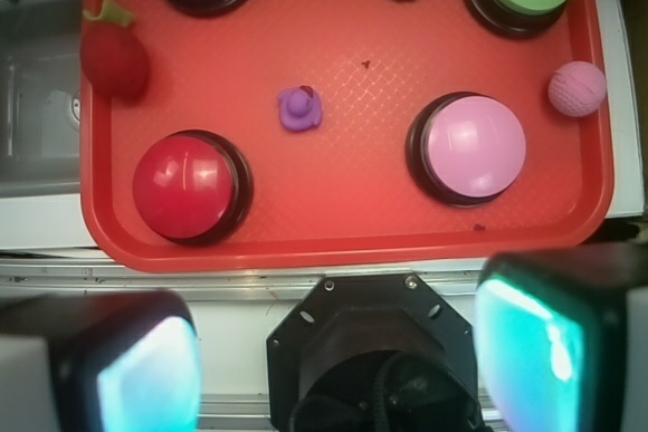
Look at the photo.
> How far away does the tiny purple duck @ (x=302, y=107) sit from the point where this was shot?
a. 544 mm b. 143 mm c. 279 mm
c. 279 mm
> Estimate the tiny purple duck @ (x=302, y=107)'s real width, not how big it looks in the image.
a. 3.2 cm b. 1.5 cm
a. 3.2 cm
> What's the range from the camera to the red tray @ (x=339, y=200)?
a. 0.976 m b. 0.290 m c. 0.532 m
b. 0.290 m
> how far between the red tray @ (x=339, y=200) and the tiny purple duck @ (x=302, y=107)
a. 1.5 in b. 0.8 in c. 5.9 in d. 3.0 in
d. 3.0 in
